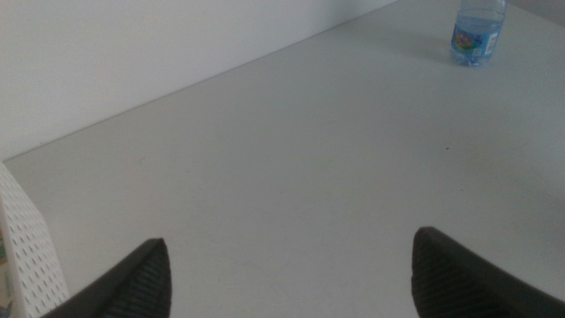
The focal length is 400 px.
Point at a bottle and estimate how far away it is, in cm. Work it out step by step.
Pixel: (481, 13)
Endpoints: (455, 25), (499, 36)
Size in the image = sqrt((499 - 455)^2 + (36 - 25)^2) = 45 px
Actual size ≈ 6.4 cm
Distance from the camera = focal length * actual size / size in the image = 400 * 6.4 / 45 = 56.9 cm
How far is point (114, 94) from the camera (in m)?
0.610
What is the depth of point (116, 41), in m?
0.559
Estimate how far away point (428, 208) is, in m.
0.458
